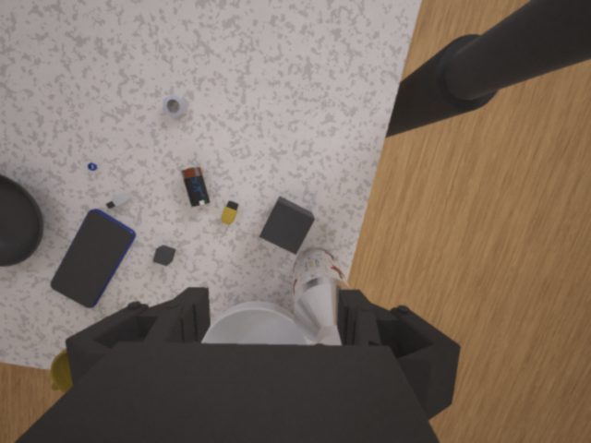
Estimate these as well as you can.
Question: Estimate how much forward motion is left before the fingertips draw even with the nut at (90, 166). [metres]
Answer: around 0.249 metres

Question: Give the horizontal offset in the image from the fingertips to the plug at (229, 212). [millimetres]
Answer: 82 millimetres left

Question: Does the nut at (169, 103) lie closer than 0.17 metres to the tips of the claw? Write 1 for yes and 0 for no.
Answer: 0

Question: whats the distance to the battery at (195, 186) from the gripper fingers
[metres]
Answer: around 0.263 metres

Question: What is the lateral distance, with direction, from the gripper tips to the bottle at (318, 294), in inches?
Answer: 1.3 inches right

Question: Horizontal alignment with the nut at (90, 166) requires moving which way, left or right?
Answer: left

